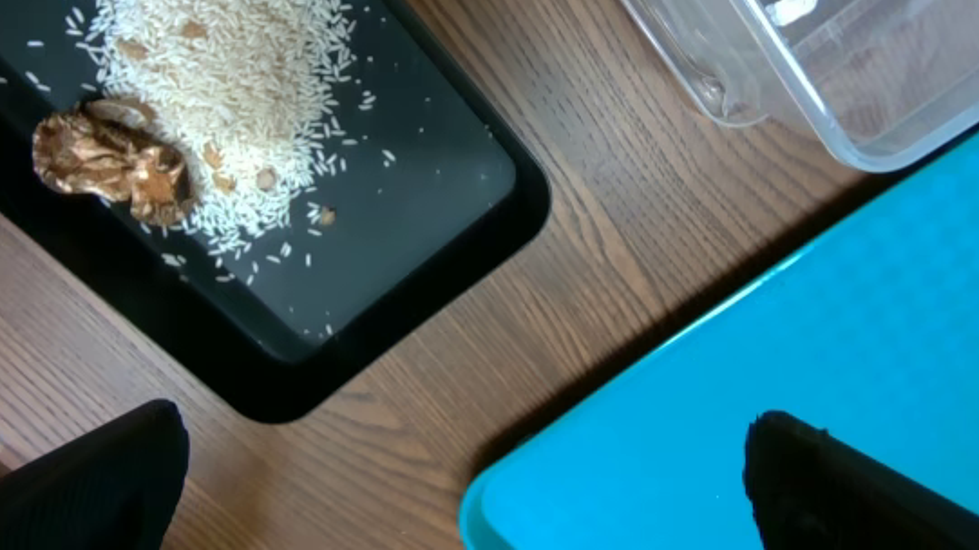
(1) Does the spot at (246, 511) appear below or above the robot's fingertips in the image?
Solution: below
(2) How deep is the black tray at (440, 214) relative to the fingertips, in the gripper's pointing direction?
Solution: roughly 19.7 centimetres
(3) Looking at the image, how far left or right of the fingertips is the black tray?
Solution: left: 1.5 centimetres
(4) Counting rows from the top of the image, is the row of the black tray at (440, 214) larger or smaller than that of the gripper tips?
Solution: smaller
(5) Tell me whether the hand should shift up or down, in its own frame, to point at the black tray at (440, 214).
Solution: down
